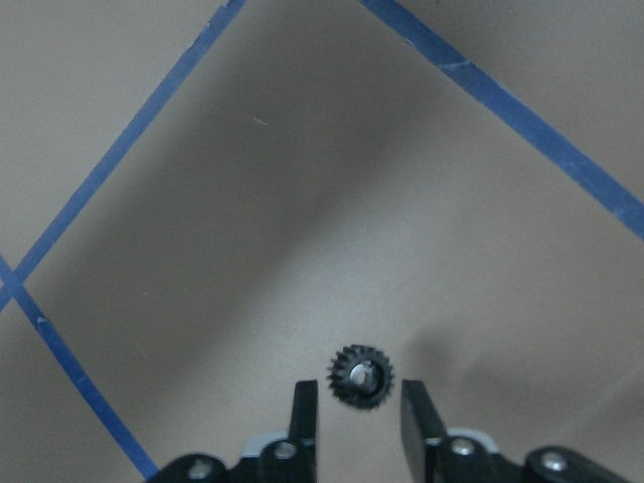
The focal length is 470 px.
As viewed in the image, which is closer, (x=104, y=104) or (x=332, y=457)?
(x=332, y=457)

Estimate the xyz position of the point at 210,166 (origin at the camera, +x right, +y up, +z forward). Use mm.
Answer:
(-56, 37, 230)

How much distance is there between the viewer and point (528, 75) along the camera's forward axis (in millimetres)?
188

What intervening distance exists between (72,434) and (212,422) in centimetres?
8.8

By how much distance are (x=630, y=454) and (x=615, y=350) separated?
0.04 m

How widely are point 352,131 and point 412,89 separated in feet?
0.10

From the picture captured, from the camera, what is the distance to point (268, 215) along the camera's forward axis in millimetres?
221

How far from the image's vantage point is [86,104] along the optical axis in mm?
253

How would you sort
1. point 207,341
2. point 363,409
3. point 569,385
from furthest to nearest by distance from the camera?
point 207,341 > point 363,409 > point 569,385

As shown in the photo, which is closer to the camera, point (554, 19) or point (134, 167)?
point (554, 19)

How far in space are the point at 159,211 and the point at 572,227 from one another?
0.622 feet

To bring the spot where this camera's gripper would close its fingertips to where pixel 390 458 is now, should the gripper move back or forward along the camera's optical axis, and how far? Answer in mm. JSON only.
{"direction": "forward", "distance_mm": 43}

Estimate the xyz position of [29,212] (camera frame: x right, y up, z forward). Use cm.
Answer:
(-16.7, 1.6, 26.4)

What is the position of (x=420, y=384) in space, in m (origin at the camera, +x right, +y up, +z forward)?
(0.031, -0.046, 0.152)

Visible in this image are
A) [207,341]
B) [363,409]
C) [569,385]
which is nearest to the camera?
[569,385]

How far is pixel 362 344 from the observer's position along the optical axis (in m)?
0.21

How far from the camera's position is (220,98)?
229mm

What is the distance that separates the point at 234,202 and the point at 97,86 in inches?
4.14

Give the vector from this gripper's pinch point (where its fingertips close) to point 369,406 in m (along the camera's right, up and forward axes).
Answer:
(0.008, -0.013, 0.042)

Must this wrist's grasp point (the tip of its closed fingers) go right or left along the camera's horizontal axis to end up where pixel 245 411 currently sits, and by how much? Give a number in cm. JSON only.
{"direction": "left", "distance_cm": 5.0}

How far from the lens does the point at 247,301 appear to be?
224 millimetres

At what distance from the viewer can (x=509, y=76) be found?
19.0 cm

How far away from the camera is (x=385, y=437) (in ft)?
0.67

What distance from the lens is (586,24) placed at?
7.18 inches

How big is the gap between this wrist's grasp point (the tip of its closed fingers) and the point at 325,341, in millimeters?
55

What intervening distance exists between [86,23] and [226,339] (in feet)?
0.62

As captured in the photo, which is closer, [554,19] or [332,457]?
[554,19]
